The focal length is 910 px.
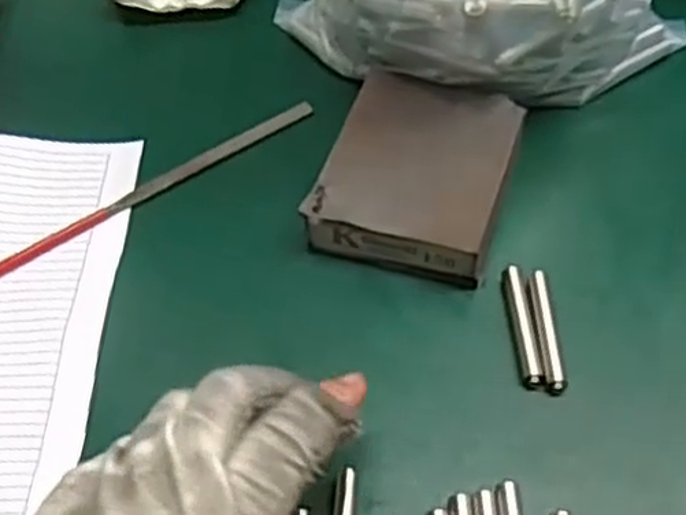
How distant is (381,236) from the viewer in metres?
0.348

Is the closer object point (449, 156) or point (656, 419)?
point (656, 419)

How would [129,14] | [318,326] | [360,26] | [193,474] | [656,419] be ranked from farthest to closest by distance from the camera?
[129,14] > [360,26] > [318,326] > [656,419] > [193,474]

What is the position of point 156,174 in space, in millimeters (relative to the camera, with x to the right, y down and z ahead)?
(-81, -36, 400)

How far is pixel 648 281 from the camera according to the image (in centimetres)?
35.0

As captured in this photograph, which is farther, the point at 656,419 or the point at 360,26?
the point at 360,26

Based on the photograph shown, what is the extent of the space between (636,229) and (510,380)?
0.292 ft

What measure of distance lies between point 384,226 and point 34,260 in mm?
144

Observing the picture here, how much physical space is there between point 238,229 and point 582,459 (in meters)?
0.163

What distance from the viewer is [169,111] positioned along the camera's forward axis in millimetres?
420

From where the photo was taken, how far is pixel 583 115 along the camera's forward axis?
418 millimetres

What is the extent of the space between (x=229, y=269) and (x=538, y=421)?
0.441 feet

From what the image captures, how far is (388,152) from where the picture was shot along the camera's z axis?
1.192ft

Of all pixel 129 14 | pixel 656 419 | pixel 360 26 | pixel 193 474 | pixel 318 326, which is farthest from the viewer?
pixel 129 14

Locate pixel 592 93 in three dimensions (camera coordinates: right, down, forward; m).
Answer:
(0.110, -0.072, 0.400)

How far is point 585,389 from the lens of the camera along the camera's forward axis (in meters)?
0.325

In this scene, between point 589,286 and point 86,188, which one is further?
point 86,188

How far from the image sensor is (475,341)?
0.338 m

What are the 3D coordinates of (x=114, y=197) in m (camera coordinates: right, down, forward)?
(-0.097, -0.025, 0.392)

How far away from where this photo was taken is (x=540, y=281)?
0.344 meters

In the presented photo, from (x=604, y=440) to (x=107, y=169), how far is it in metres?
0.235

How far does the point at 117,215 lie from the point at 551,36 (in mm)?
191

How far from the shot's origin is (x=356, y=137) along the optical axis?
1.207ft
